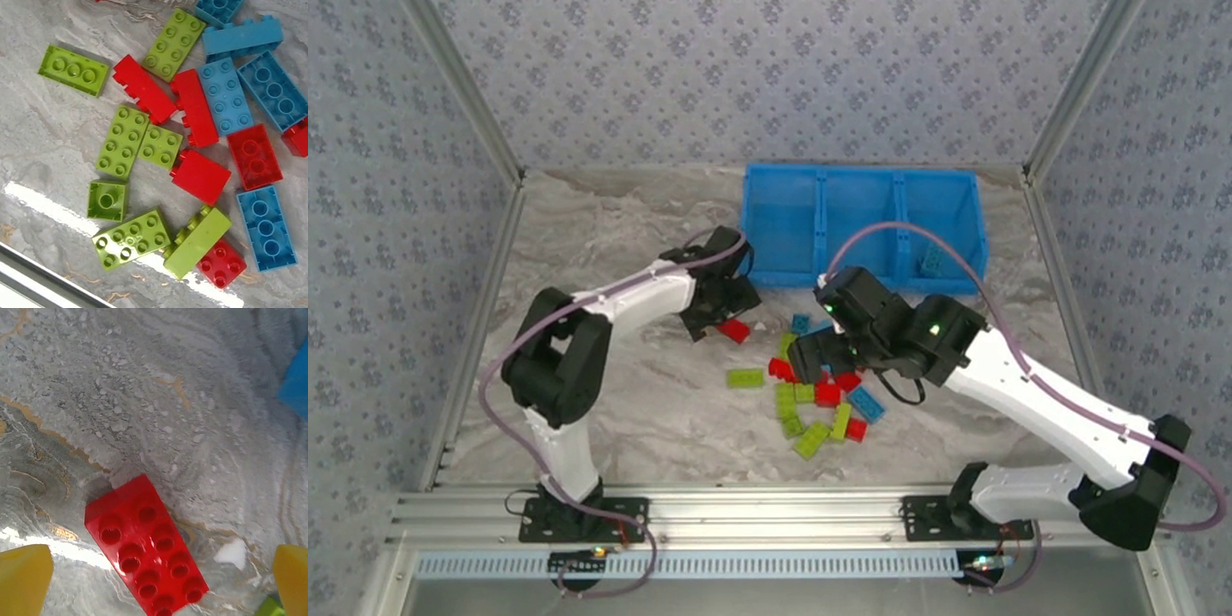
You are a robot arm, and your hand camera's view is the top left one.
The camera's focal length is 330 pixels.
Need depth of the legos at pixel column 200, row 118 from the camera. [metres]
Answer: roughly 0.271 metres
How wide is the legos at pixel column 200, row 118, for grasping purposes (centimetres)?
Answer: roughly 1.9 centimetres
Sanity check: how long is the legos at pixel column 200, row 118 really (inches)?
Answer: roughly 2.5 inches
